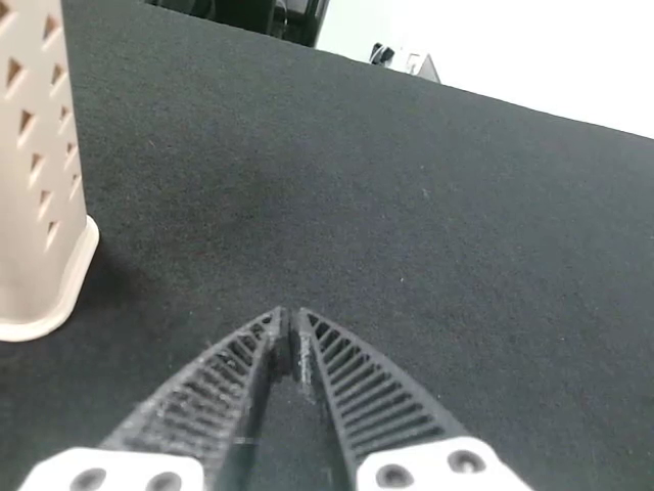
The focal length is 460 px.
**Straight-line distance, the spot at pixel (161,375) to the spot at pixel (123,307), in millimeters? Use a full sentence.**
Measured in 3D, the distance from the spot at pixel (161,375) to the spot at pixel (123,307) is 40 millimeters.

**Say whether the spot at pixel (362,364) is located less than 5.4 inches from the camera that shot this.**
yes

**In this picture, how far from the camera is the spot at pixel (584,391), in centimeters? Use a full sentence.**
The spot at pixel (584,391) is at a depth of 25.0 centimeters.

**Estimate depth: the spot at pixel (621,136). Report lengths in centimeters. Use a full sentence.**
Measured from the camera, the spot at pixel (621,136) is 49.3 centimeters away.

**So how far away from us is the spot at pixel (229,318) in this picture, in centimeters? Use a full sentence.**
The spot at pixel (229,318) lies at roughly 22.4 centimeters from the camera.

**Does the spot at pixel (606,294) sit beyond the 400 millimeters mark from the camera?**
no

